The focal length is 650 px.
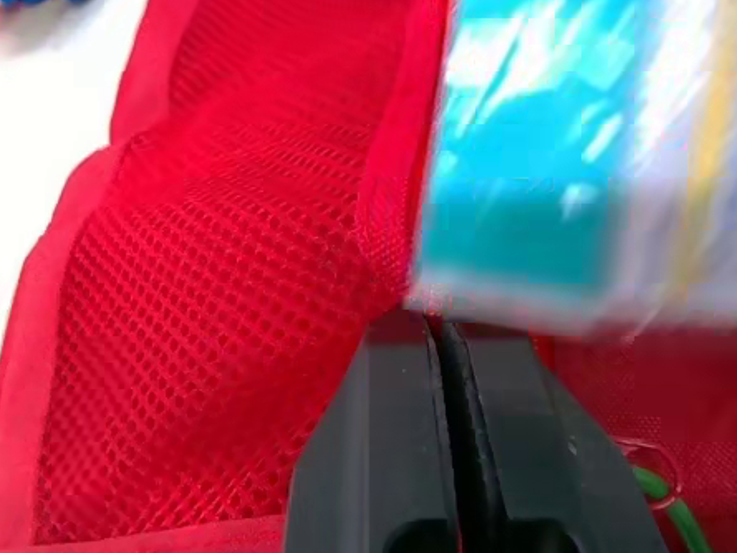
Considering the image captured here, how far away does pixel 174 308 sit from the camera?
12.7 centimetres

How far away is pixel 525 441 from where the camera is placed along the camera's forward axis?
0.209ft

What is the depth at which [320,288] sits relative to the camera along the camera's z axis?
112 millimetres

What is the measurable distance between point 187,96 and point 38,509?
0.365 ft

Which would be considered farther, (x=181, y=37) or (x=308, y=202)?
(x=181, y=37)

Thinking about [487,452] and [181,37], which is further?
[181,37]

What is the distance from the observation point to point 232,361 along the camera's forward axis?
11.5 centimetres

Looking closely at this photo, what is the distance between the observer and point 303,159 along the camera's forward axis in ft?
0.43

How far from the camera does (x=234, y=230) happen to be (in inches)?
4.96

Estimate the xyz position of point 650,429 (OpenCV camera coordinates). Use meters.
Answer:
(0.042, 0.023, 0.098)

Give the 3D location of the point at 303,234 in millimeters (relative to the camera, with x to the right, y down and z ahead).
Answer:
(-12, -7, 117)

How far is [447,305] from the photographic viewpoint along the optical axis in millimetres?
83

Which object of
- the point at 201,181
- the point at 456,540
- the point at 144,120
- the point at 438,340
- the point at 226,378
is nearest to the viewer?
the point at 456,540

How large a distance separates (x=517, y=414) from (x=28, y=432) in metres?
0.12

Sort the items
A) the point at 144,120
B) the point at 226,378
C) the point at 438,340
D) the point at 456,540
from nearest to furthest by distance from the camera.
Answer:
the point at 456,540, the point at 438,340, the point at 226,378, the point at 144,120

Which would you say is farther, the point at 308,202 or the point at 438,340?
the point at 308,202

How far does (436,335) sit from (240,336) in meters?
0.05

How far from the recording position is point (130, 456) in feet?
0.40

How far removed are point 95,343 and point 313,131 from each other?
0.07m

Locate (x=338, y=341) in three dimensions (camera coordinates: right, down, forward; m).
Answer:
(-0.005, 0.011, 0.108)

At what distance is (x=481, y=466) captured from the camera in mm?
63
